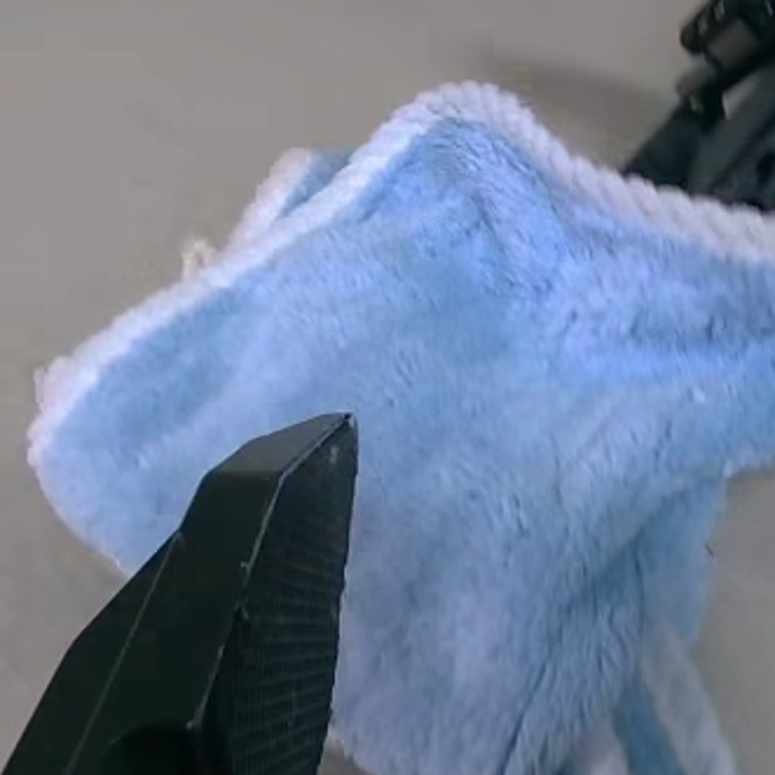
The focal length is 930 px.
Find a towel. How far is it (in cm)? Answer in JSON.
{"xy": [565, 343], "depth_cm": 16.5}
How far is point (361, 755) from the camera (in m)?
0.14
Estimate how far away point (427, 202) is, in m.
0.17
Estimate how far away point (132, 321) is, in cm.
16.3
